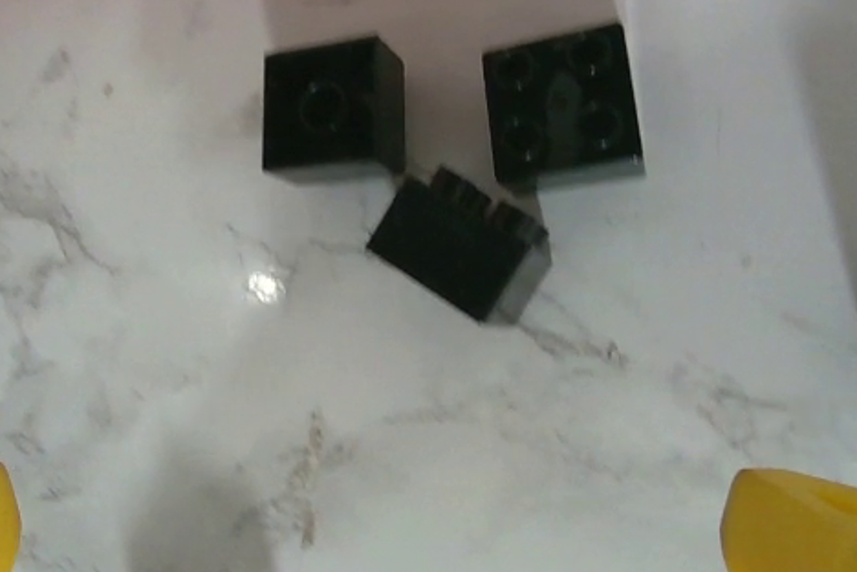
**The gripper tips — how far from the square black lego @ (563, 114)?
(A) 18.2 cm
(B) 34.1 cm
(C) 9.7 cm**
C

